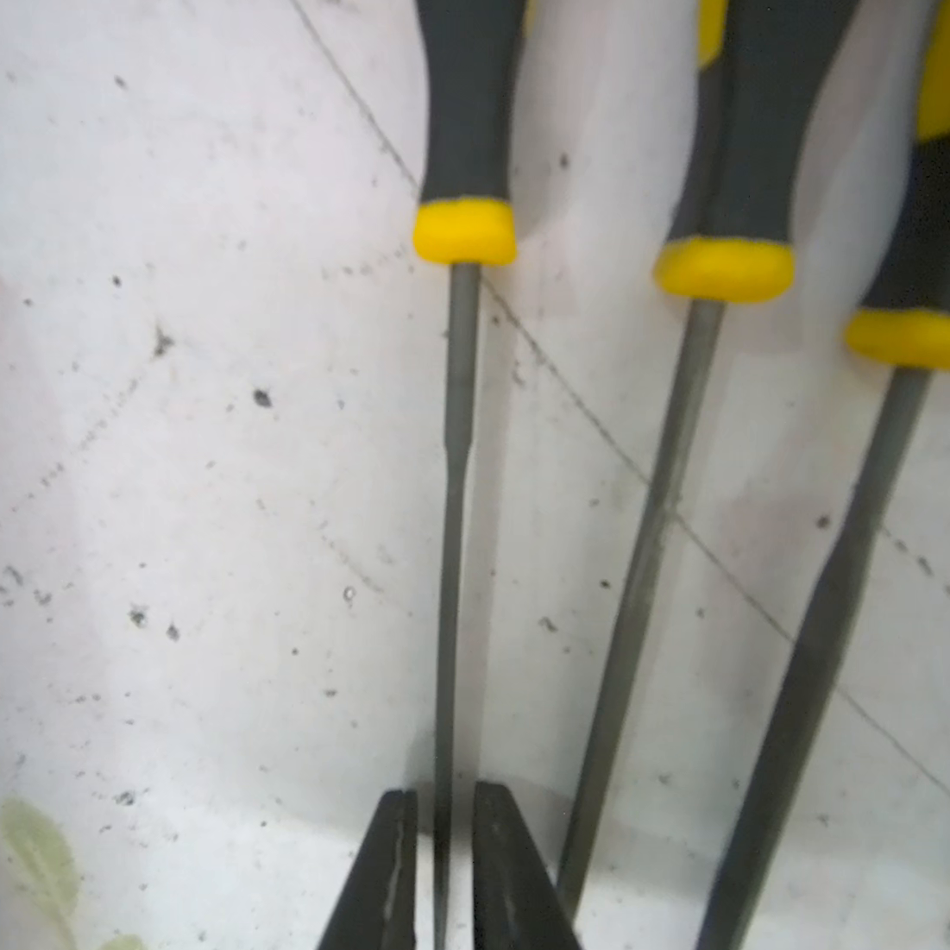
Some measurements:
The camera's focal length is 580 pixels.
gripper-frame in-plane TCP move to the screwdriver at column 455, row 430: Right: 0 cm, up: 6 cm
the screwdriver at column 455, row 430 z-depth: 8 cm
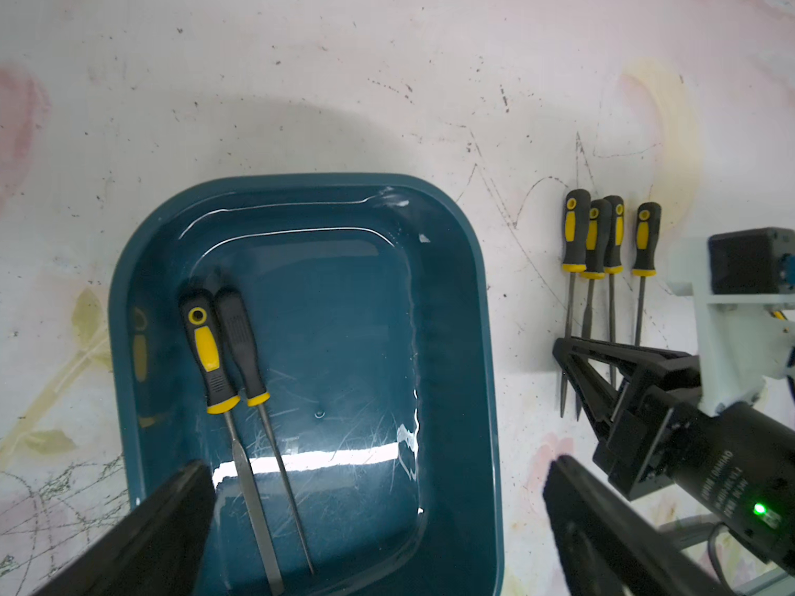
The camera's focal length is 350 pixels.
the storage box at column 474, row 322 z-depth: 19 cm
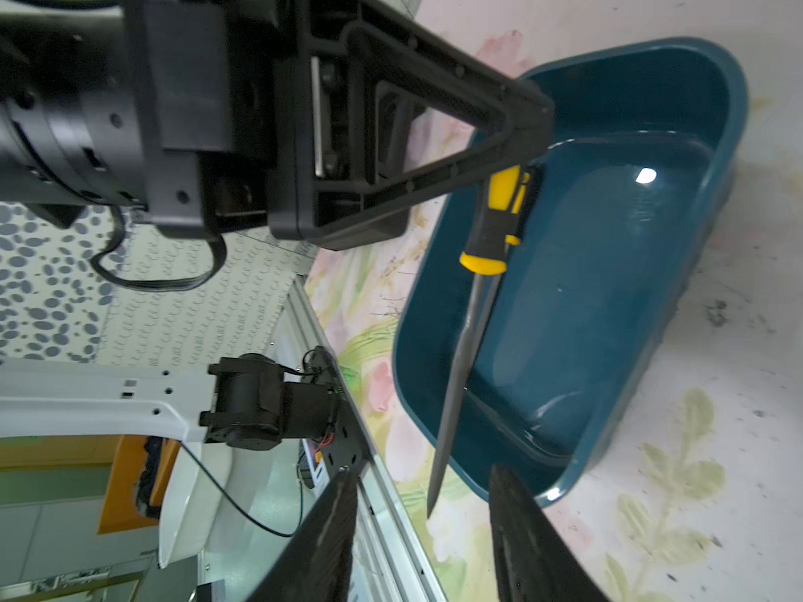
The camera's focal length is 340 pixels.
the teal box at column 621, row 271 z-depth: 22 cm
